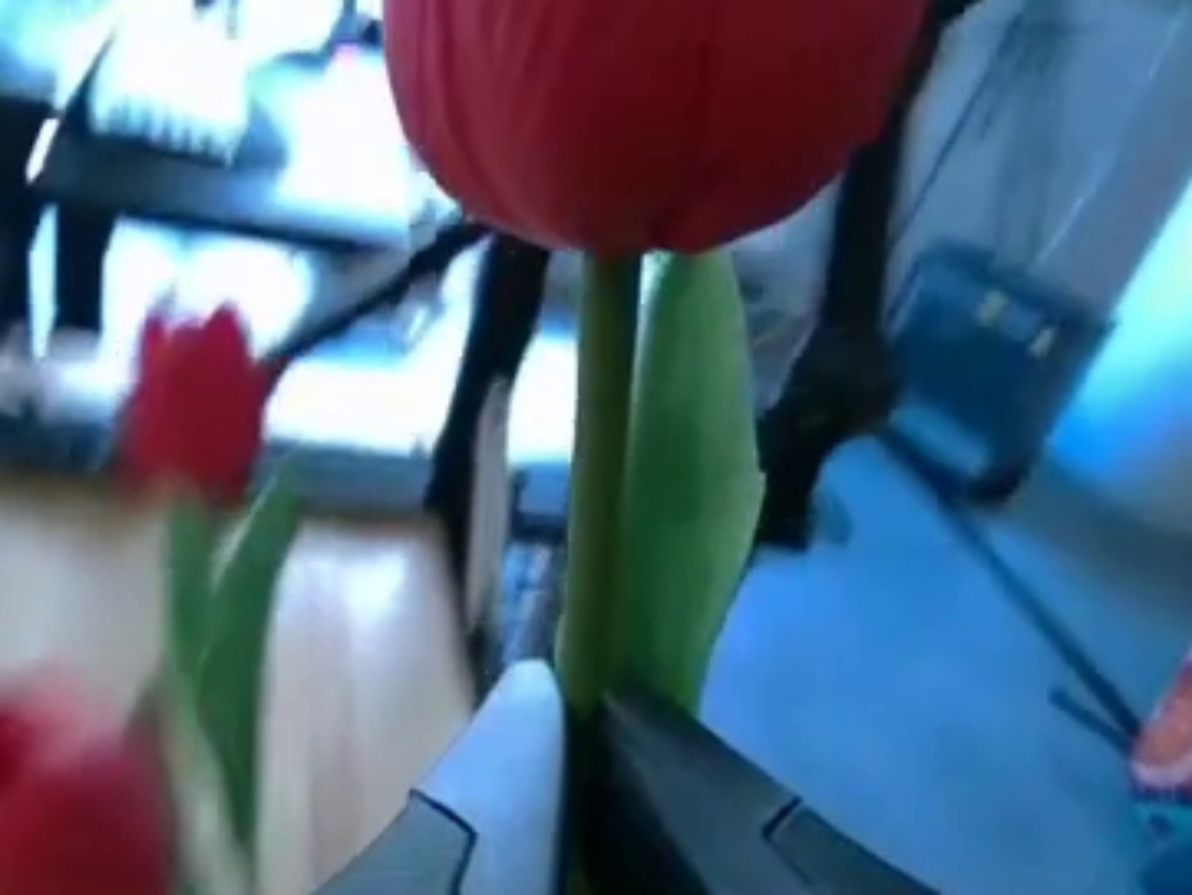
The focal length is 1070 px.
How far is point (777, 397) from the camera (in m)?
0.76
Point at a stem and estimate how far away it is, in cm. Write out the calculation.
Pixel: (612, 269)
Endpoints: (579, 718), (613, 260)
Apparent size = √((613 − 579)² + (718 − 260)²) = 459 px
True size ≈ 4.1 cm
Depth = focal length × true size ÷ apparent size = 1070 × 4.1 ÷ 459 = 9.6 cm
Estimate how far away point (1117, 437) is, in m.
2.75
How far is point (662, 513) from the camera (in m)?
0.11
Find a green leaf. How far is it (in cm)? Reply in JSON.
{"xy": [695, 477], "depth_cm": 10.7}
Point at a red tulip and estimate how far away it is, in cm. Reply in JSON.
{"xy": [648, 77], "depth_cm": 8.4}
